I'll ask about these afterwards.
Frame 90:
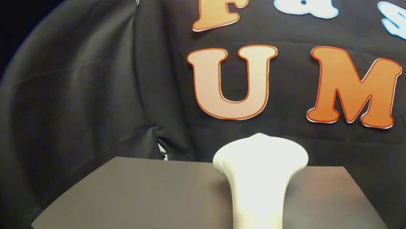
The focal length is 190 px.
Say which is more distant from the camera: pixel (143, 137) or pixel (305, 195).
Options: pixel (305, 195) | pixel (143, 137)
pixel (143, 137)
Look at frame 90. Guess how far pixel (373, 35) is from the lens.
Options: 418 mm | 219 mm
418 mm
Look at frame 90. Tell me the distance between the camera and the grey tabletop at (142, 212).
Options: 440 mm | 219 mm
219 mm
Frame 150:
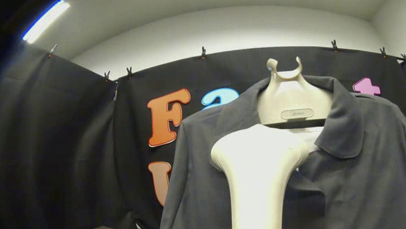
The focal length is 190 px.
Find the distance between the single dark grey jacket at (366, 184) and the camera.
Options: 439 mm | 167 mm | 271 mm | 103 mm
167 mm
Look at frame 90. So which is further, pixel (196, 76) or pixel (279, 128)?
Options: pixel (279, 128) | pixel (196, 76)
pixel (196, 76)
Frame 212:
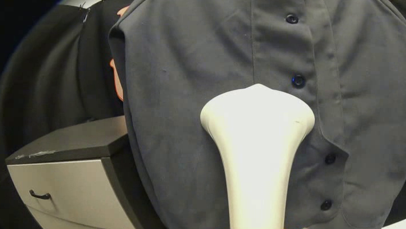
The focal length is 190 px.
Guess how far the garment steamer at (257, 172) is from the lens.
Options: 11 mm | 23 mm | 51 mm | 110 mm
110 mm
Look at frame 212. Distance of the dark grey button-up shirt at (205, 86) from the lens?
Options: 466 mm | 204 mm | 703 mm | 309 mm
204 mm
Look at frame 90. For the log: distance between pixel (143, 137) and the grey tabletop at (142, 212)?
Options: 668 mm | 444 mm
668 mm
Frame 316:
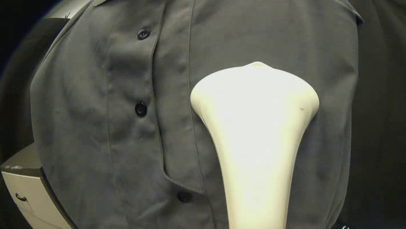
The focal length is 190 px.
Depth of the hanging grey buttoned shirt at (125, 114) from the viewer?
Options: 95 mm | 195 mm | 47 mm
195 mm
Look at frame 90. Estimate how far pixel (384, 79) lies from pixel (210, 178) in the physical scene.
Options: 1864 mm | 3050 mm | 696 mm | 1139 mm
696 mm
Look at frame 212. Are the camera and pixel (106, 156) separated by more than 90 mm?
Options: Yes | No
Yes
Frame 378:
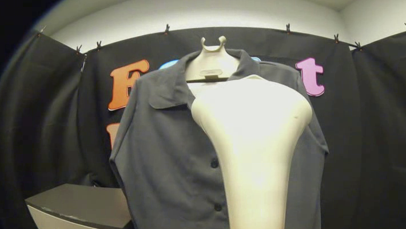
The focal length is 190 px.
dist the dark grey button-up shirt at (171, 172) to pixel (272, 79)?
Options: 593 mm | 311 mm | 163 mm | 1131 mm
311 mm
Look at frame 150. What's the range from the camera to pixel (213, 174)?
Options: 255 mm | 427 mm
255 mm
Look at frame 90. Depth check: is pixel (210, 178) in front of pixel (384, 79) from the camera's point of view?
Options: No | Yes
Yes
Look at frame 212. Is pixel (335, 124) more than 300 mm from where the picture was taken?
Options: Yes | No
No
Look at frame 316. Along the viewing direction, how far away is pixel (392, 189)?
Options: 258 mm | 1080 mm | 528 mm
528 mm
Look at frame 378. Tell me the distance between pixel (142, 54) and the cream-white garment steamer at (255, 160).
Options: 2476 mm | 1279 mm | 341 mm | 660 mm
1279 mm
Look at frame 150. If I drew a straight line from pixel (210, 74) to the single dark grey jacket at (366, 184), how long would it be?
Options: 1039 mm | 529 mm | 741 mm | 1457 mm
1039 mm
